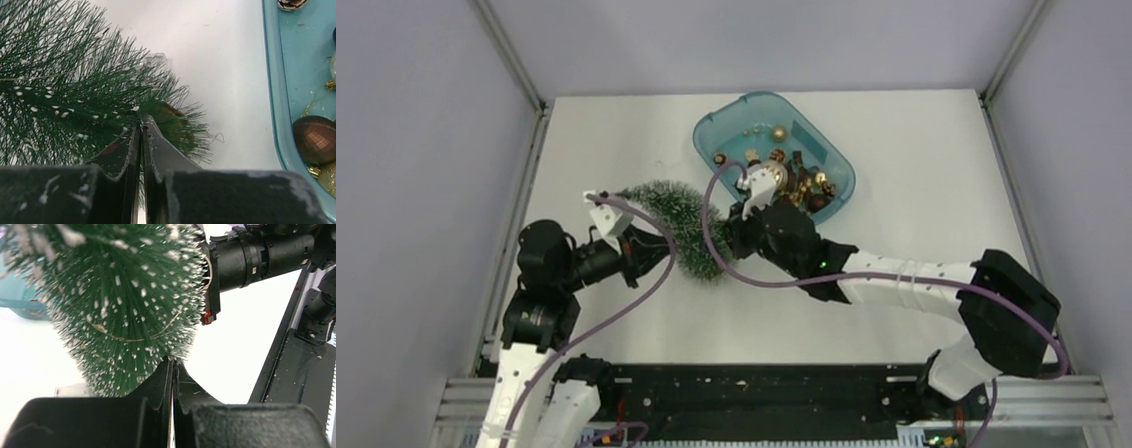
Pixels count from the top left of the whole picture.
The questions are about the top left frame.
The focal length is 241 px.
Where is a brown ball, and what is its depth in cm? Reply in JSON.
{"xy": [317, 139], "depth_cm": 22.6}
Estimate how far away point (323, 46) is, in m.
0.300
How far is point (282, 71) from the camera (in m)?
0.225
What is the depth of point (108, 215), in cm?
4.1
